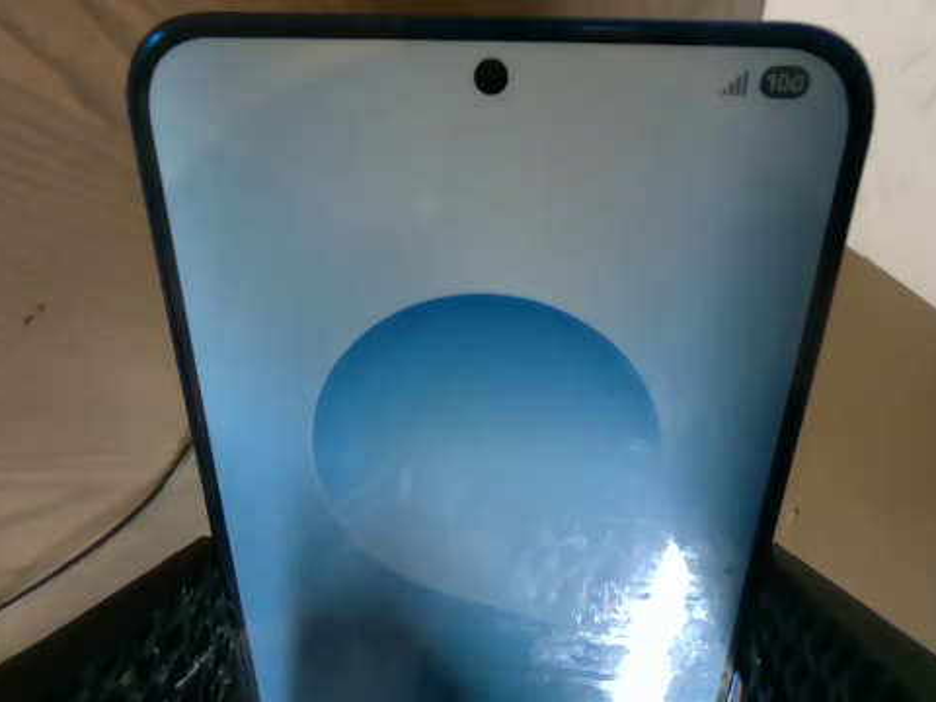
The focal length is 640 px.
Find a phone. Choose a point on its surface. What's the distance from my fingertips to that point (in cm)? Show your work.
Where the fingertips would meet: at (488, 576), depth ≈ 9.5 cm
Phone: at (500, 215), depth ≈ 6.9 cm
Ahead = object depth - fingertip depth = 6.9 - 9.5 = -2.6 cm
Right of the fingertips ≈ 0.2 cm
Down from the fingertips ≈ -4.9 cm
Total distance = sqrt(ahead^2 + right^2 + down^2) = sqrt((-2.6)^2 + 0.2^2 + (-4.9)^2) = 5.6 cm
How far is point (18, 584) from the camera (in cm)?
33.9
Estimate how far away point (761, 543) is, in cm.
8.3
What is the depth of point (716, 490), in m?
0.080
